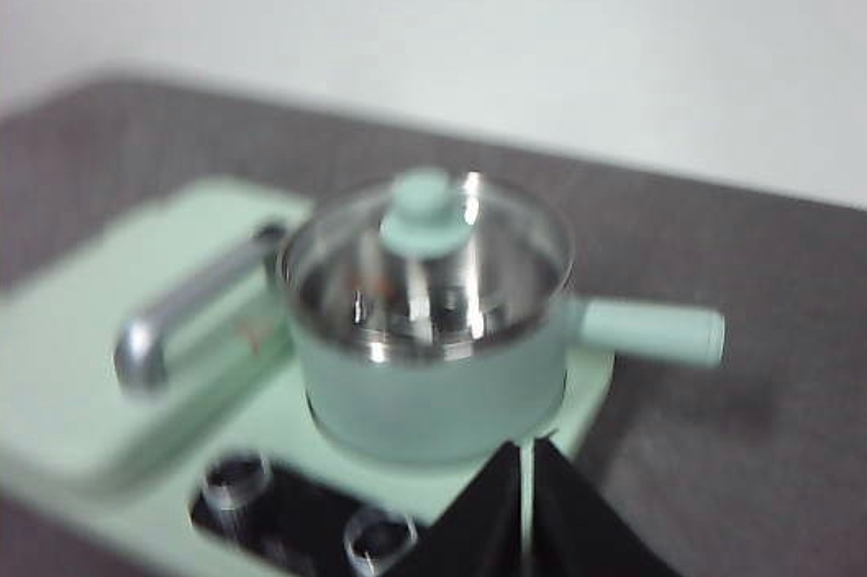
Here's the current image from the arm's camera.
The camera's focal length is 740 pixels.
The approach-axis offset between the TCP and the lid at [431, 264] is 26.0 cm.
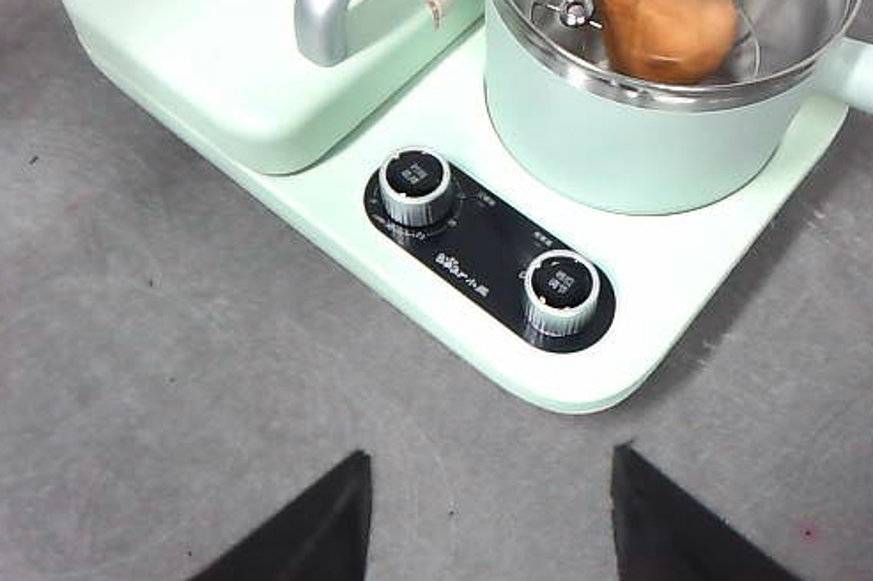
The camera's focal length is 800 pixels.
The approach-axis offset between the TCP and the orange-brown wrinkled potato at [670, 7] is 24.9 cm.
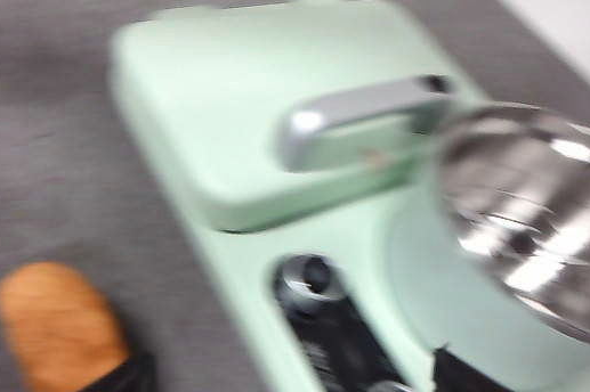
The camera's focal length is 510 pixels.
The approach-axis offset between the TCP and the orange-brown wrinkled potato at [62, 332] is 13.8 cm.
